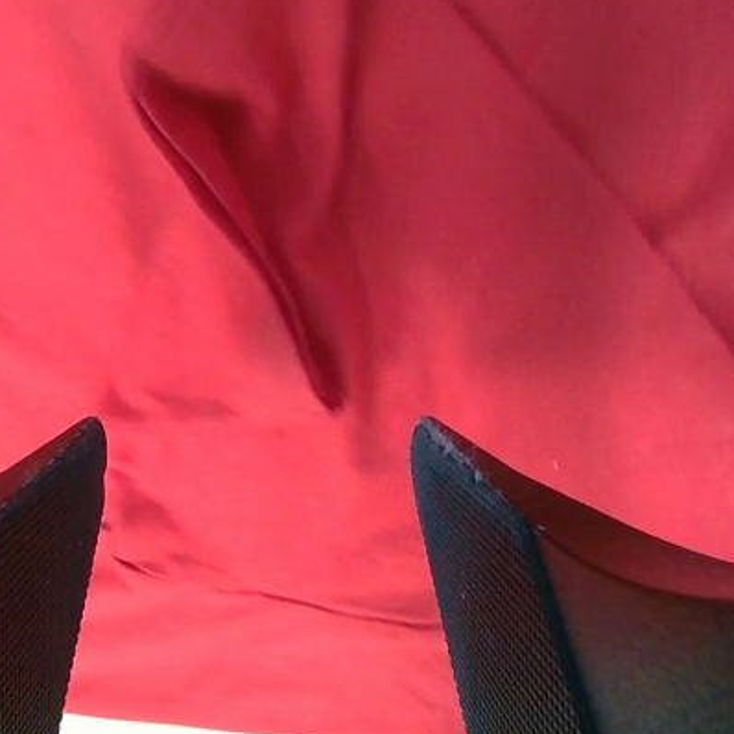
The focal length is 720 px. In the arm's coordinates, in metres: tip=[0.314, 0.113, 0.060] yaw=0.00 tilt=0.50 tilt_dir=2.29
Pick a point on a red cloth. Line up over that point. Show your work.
Red cloth: at (524, 161)
Spot straight below the gripper: (317, 347)
Gap right in the picture ~ 0.043 m
Gap up in the picture ~ 0.052 m
Picture right, in the arm's axes = (cos(yaw), sin(yaw)) = (cos(0.00), sin(0.00)) = (1.000, 0.000)
Picture up, in the arm's axes = (-sin(yaw), cos(yaw)) = (0.000, 1.000)
Move = gap right * picture right + gap up * picture up = 0.043 * (1.000, 0.000) + 0.052 * (0.000, 1.000) = (0.043, 0.052) m
Target = tip + move = (0.314, 0.113) + (0.043, 0.052) = (0.357, 0.165) m
Distance to move = sqrt(0.043**2 + 0.052**2) = 0.067 m
Lined up to begin with (within 0.02 m)? 0.067 >= 0.02, so no
